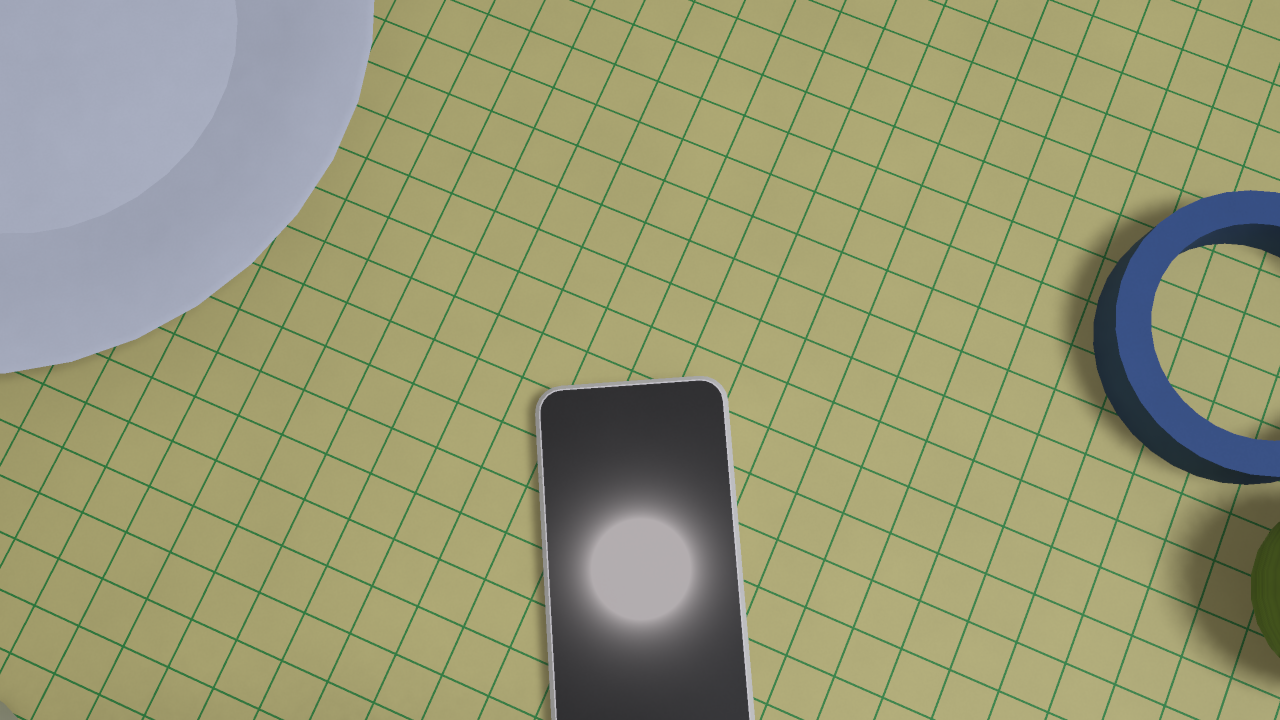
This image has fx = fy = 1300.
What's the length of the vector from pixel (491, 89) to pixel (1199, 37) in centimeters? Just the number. 26.8
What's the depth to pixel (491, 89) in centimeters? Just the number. 49.3
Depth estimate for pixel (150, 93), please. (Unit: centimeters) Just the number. 49.1
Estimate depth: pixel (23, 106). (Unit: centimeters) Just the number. 49.1
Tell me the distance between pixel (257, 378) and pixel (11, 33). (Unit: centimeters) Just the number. 16.8
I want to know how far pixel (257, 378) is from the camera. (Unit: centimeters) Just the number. 47.2
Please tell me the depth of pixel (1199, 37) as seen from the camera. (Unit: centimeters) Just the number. 49.2
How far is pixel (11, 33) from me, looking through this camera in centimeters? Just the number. 49.7
